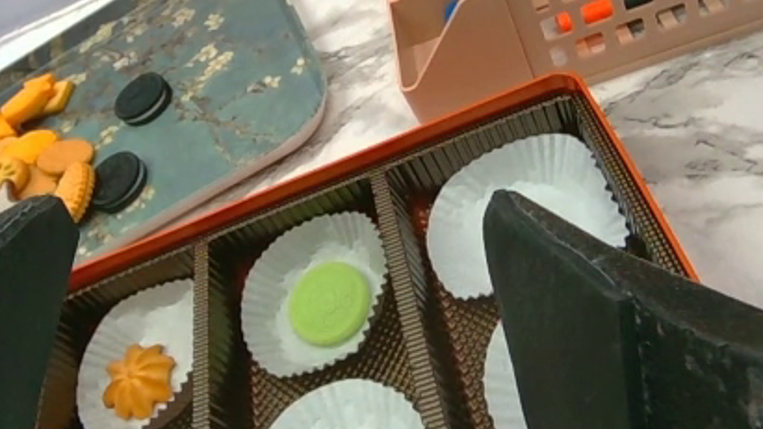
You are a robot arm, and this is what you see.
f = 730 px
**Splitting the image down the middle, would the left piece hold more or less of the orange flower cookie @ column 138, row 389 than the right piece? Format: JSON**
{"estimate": "more"}

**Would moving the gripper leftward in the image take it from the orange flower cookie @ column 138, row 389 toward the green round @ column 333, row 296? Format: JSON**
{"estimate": "no"}

